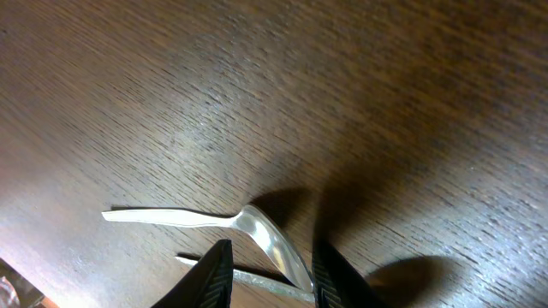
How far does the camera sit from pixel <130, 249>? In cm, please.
17.6 cm
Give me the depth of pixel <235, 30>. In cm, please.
7.2 cm
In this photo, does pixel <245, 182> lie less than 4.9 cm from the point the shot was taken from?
No
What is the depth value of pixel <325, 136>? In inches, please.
3.0 in
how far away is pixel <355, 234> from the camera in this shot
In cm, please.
8.6 cm
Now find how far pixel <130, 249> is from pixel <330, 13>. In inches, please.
7.1 in
